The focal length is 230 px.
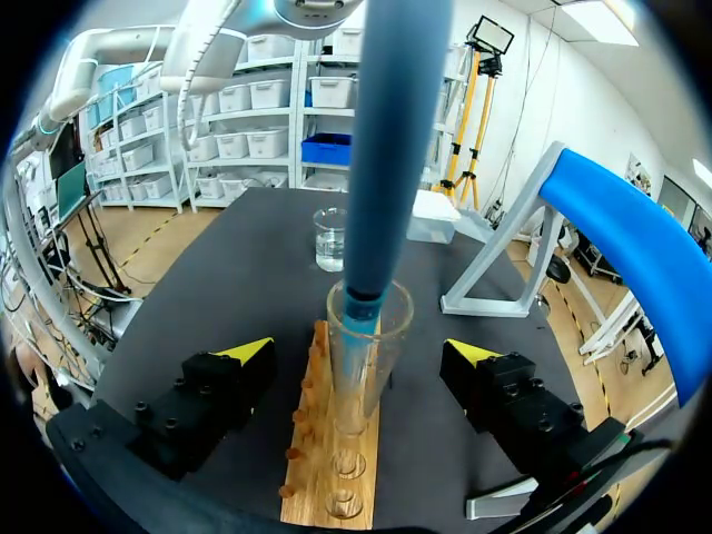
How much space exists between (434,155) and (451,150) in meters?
0.601

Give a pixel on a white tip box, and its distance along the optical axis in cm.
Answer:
(434, 217), 43.8 cm

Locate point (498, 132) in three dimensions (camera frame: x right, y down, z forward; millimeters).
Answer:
(1368, -1257, 1787)

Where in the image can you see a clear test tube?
(358, 356)

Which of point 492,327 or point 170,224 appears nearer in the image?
point 492,327

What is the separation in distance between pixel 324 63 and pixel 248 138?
84.2 centimetres

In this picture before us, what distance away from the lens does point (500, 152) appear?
191.2 centimetres

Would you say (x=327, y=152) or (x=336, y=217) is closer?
(x=336, y=217)

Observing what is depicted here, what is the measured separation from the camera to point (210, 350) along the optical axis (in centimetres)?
23.0

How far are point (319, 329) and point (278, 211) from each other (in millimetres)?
348

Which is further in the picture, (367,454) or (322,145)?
(322,145)

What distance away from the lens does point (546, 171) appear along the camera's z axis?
0.184 meters

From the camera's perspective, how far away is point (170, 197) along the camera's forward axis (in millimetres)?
1985

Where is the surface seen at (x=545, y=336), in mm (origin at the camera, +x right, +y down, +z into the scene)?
(307, 128, 285)

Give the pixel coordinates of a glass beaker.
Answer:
(330,238)

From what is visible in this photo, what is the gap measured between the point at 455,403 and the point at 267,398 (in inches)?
8.07

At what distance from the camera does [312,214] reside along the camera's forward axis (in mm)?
519

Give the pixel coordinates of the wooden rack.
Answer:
[335, 480]

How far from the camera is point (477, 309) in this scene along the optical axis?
31.7 centimetres

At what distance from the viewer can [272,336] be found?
26.5cm

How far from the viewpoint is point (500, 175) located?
2047 millimetres
